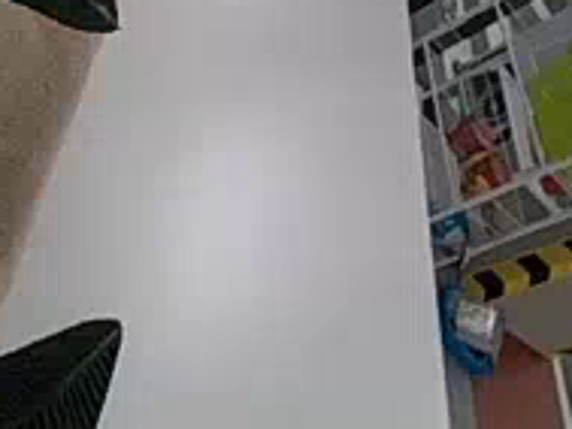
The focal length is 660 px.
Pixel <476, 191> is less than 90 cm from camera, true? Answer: no
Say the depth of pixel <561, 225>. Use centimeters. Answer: The camera is 226.0 cm from pixel <561, 225>.
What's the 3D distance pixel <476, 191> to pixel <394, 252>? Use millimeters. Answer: That's roughly 1377 mm.
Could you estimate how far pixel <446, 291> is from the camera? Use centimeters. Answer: Maybe 229.2 cm.
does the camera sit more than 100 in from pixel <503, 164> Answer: no
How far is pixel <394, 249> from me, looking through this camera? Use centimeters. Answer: Roughly 56.2 cm from the viewpoint.
